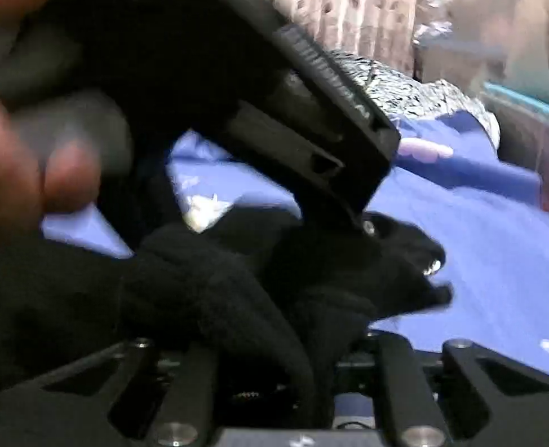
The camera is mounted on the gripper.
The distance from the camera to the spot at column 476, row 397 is 65 mm.
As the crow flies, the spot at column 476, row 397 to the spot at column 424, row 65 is 1488 mm.
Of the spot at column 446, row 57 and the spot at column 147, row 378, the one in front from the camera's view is the spot at column 147, row 378.
